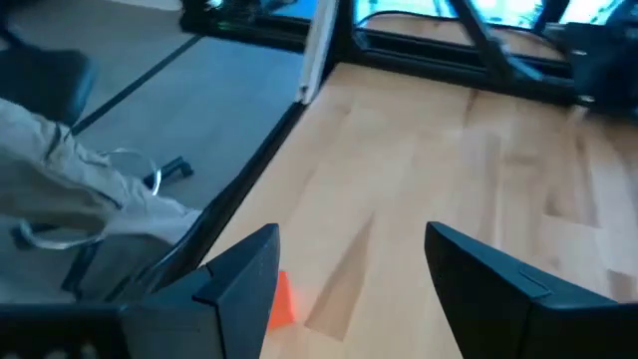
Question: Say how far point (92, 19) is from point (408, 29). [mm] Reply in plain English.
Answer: distance from point (92, 19) to point (408, 29) is roughly 2873 mm

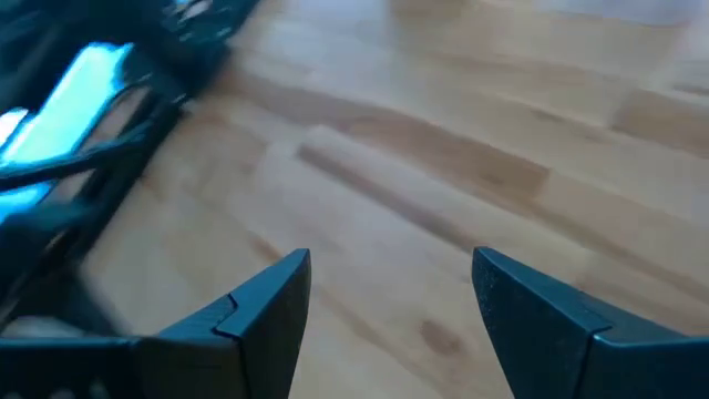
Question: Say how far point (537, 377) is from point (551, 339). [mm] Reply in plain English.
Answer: distance from point (537, 377) to point (551, 339) is roughly 11 mm

